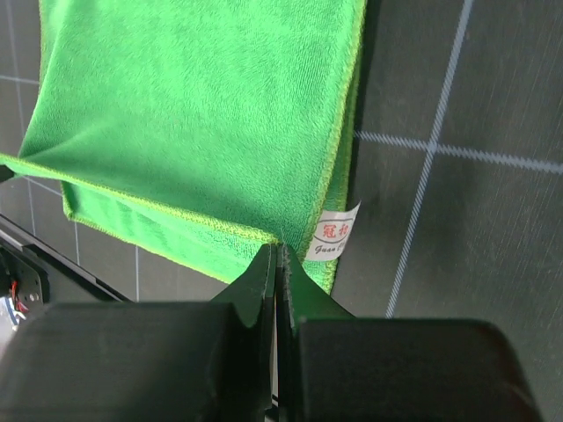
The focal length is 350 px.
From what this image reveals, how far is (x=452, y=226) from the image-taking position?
149mm

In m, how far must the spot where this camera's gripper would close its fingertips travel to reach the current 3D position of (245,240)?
0.034

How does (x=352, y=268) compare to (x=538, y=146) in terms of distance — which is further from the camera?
(x=352, y=268)

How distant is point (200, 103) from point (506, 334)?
201 mm

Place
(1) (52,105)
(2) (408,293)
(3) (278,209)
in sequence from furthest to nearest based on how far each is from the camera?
(1) (52,105) → (3) (278,209) → (2) (408,293)

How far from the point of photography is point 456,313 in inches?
6.10

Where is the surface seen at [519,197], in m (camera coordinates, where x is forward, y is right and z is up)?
(0.133, 0.092, 0.005)

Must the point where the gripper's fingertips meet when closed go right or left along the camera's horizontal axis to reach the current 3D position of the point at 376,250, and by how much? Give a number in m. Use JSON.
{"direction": "right", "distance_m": 0.049}

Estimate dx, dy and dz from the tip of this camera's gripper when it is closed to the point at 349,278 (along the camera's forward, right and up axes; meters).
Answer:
(0.033, 0.038, -0.018)

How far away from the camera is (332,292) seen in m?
0.190

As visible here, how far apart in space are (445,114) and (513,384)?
0.133m

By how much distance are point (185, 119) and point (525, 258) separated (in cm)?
19.8

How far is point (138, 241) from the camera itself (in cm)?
27.7

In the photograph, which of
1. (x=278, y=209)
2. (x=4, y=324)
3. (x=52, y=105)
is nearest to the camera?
(x=278, y=209)

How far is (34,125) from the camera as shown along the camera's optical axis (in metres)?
0.278

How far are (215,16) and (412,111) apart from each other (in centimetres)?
12.6

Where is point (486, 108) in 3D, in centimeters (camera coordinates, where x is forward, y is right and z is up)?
(13.3, 7.9, 4.0)

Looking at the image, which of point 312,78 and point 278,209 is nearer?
point 312,78

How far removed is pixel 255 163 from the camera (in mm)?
198

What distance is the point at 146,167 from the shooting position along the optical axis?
0.246m

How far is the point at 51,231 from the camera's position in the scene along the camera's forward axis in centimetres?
38.9

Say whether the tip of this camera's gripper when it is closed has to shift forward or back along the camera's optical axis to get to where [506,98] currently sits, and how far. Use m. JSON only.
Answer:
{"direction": "back", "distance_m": 0.020}

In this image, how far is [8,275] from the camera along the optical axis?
0.444 meters

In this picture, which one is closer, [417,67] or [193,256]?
[417,67]

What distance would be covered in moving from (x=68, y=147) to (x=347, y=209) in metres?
0.234

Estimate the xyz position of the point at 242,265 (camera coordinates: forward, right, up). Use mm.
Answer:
(211, -25, -33)

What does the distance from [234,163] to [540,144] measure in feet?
0.487
